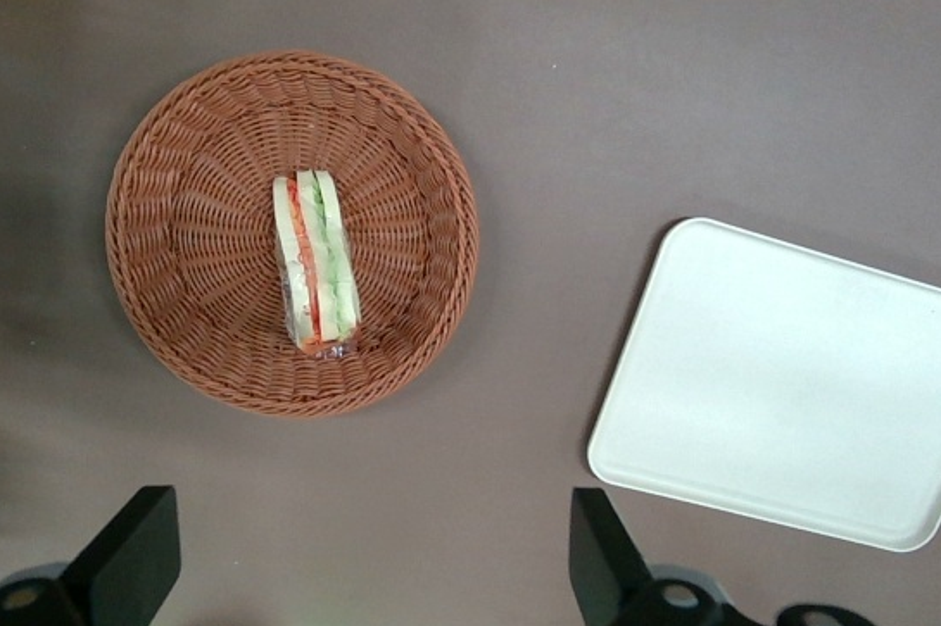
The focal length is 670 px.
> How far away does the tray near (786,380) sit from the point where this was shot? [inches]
25.0
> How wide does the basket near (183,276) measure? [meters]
0.294
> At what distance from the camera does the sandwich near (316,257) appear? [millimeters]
499
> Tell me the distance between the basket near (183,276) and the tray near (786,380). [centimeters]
56.3
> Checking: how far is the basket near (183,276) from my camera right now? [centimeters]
57.5
